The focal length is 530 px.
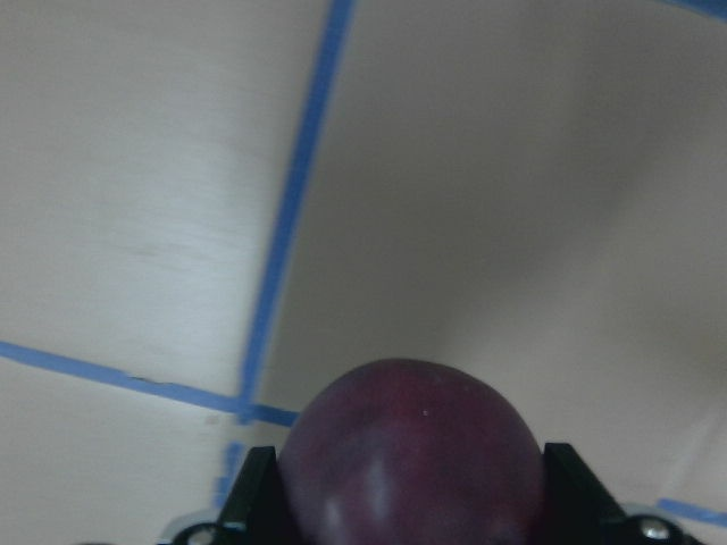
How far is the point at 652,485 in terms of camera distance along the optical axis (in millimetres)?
286

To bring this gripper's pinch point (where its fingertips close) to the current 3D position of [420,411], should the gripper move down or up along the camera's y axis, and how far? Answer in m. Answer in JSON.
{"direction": "up", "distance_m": 0.022}

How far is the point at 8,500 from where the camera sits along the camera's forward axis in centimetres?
29.9

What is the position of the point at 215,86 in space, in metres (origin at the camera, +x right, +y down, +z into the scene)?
(-0.066, -0.082, 0.231)

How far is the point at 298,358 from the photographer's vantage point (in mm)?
269

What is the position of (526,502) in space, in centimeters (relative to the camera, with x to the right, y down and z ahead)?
(3.9, 5.6, 12.9)

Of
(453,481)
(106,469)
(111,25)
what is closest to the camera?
(453,481)

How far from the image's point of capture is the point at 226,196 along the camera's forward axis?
246 millimetres

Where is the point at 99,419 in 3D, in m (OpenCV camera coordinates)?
(-0.143, 0.078, 0.282)

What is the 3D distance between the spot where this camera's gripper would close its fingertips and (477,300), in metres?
0.12

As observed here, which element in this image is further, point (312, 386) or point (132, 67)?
point (312, 386)

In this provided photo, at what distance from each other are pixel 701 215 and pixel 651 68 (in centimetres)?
7.2

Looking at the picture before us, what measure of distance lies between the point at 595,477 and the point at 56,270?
0.25 m

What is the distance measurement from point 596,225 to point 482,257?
55 millimetres

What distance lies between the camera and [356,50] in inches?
8.88

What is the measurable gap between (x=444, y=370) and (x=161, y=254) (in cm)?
16.3

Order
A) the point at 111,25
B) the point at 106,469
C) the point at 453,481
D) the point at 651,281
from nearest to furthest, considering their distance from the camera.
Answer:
the point at 453,481
the point at 111,25
the point at 651,281
the point at 106,469

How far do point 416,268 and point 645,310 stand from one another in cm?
11.5

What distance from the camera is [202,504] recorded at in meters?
0.30

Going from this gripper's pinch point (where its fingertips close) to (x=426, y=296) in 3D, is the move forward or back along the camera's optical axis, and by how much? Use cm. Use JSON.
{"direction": "forward", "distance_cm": 9.8}

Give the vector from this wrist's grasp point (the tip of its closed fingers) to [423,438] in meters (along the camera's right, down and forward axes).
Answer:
(0.001, -0.017, -0.031)

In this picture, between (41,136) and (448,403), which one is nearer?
(448,403)

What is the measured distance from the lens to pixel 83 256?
25.5cm

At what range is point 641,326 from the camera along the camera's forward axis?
0.854 feet

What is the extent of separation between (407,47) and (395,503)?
18.2cm

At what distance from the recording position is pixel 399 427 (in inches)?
5.18

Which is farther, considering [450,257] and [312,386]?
[312,386]
